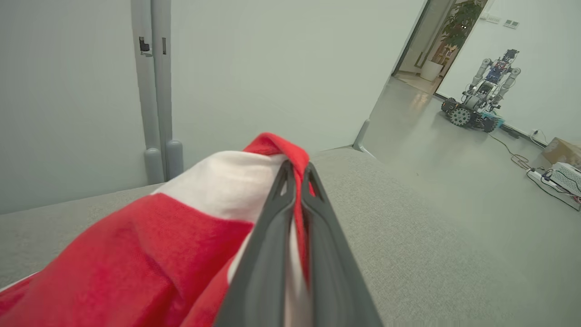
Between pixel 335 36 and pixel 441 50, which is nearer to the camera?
pixel 335 36

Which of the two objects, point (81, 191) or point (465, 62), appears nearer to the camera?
point (81, 191)

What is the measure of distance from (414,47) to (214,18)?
4460mm

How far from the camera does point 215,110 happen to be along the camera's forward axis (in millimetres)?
603

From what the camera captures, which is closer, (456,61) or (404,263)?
(404,263)

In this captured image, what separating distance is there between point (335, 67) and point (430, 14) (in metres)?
4.039

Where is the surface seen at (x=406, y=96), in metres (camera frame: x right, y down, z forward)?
(1.610, -0.834, 3.034)

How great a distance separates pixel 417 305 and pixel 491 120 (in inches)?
121.97

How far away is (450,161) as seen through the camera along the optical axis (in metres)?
1.613

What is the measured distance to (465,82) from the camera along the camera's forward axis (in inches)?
116.13

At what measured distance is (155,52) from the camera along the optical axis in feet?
1.460

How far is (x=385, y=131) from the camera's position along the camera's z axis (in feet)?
5.835

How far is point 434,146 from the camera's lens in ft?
5.810

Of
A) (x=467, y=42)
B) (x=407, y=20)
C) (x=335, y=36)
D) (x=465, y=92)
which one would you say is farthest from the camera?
(x=467, y=42)

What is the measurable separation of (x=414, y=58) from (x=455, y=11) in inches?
34.31

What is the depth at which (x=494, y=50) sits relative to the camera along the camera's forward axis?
2.598 m

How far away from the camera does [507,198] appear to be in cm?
137.6

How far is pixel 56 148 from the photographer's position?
1.383 ft

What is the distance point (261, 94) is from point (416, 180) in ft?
3.525

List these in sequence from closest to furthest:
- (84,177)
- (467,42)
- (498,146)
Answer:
1. (84,177)
2. (498,146)
3. (467,42)

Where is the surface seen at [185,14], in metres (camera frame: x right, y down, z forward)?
(-0.212, -0.288, 0.438)

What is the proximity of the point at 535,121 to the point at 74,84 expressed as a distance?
3.764 m

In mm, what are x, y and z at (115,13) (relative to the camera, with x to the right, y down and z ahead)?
(-302, -246, 365)
